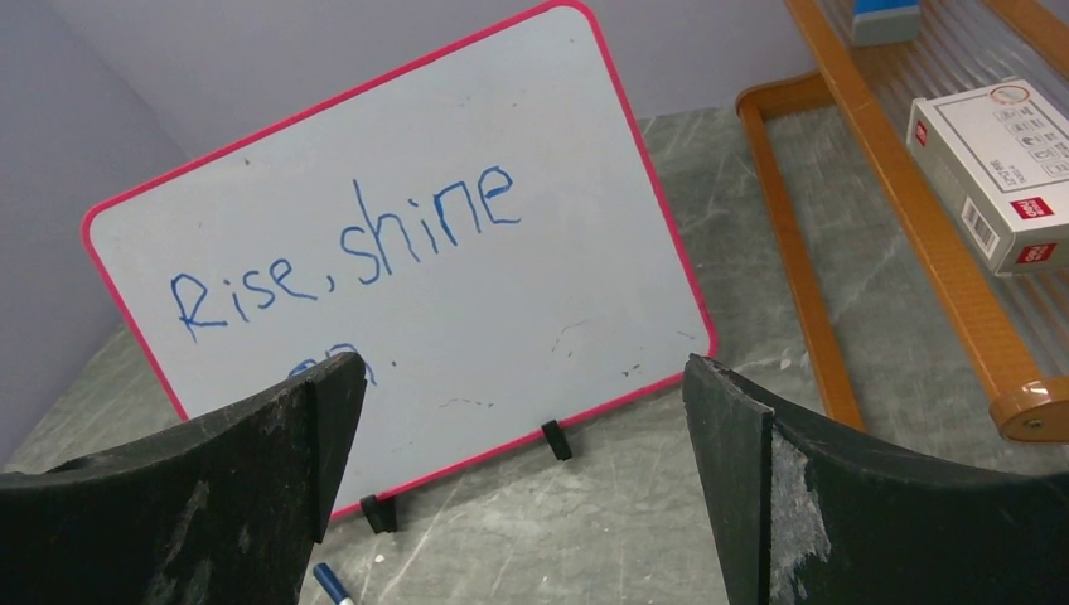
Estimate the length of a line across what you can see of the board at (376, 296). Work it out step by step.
True span ≈ 41.6 cm
Edge pixels: (166, 391), (654, 172)
Apparent span = √((654 - 166)² + (391 - 172)²) = 535 px
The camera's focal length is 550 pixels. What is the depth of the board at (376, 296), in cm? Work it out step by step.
Distance = focal length · true span / apparent span = 550 · 41.6 / 535 = 42.8 cm
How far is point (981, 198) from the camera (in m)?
0.266
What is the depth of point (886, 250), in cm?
47.7
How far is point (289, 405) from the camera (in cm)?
11.1
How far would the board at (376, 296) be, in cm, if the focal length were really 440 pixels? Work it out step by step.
Distance = focal length · true span / apparent span = 440 · 41.6 / 535 = 34.2 cm
